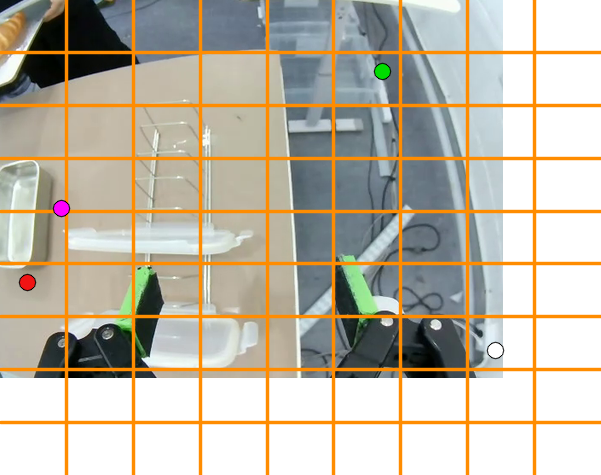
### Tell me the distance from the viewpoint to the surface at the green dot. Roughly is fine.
Approximately 171 centimeters

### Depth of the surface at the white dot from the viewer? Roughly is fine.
Approximately 93 centimeters

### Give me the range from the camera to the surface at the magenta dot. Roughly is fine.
Approximately 47 centimeters

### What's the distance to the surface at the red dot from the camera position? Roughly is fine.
Approximately 43 centimeters

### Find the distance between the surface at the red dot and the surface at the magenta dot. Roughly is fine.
Approximately 15 centimeters

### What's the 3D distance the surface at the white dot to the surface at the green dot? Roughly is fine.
Approximately 167 centimeters

